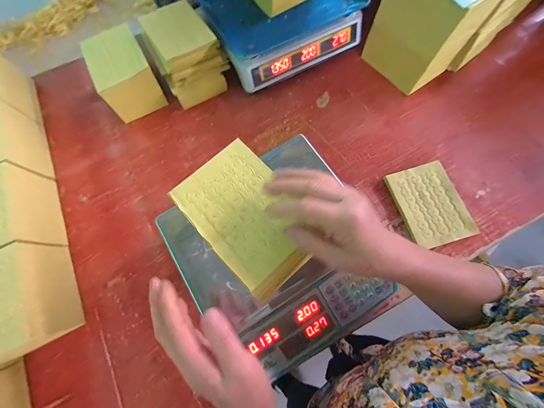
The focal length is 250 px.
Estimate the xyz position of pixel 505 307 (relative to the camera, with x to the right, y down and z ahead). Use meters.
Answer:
(0.264, 0.117, 0.286)

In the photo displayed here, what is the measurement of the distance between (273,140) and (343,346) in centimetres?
47.7

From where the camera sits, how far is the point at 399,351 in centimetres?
28.4

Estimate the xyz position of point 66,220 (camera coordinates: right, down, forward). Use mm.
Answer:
(-435, 35, 535)

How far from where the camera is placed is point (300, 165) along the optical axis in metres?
0.430

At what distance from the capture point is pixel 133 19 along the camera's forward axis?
6.558 feet

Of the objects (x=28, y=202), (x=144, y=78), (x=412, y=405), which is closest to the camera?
(x=412, y=405)

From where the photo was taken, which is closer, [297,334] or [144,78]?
[297,334]

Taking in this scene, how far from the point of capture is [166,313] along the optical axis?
9.43 inches

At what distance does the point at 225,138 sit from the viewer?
0.577 metres

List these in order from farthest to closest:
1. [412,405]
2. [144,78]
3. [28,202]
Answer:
[144,78]
[28,202]
[412,405]

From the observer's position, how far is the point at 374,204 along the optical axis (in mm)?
517

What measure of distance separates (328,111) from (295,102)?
8.1 cm

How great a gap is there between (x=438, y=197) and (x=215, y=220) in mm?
442

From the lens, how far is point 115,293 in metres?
0.484

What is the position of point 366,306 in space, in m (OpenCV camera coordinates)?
(0.159, 0.172, 0.425)

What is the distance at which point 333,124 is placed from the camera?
1.900ft

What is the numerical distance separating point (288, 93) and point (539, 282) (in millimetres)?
551

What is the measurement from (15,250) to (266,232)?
423 millimetres

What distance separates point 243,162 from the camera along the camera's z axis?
0.328 metres

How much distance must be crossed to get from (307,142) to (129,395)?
52.8 cm

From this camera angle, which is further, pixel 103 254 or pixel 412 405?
pixel 103 254

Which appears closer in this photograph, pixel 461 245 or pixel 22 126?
pixel 461 245
